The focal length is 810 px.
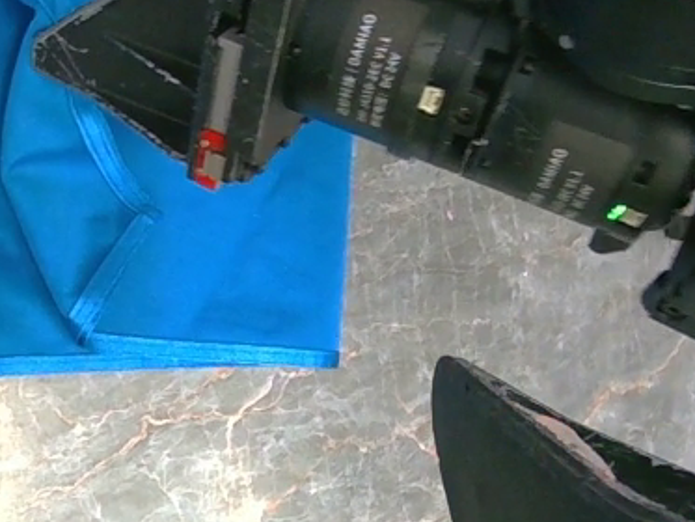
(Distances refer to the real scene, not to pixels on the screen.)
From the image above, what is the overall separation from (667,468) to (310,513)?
0.354m

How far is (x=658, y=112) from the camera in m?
0.206

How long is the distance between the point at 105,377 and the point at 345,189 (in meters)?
0.165

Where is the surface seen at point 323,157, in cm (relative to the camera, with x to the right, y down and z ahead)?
(-1.5, -5.4, 42.8)

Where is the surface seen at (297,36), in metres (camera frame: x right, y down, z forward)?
(-0.014, -0.060, 0.219)

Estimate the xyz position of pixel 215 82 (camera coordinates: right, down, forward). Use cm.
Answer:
(-3.8, -5.0, 22.6)

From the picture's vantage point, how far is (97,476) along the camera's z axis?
350mm

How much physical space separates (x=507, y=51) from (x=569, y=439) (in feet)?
0.418

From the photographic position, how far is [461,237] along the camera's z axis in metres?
0.508

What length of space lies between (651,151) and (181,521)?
0.275m

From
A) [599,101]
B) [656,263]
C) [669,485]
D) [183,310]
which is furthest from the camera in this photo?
[656,263]

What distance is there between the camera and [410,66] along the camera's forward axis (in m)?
0.214

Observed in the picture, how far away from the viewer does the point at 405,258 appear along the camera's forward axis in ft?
1.562

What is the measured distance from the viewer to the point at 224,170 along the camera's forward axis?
0.238 metres

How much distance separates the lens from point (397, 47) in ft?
0.701

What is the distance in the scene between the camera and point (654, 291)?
0.218 meters

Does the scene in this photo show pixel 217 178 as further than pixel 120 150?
No

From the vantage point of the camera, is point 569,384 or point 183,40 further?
point 569,384

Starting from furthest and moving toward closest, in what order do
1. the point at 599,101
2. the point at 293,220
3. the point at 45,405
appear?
the point at 293,220, the point at 45,405, the point at 599,101

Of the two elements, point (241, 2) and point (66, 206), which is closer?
point (241, 2)

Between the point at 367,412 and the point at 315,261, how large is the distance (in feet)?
0.309

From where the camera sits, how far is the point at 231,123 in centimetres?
22.9

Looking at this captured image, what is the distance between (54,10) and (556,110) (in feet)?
0.737
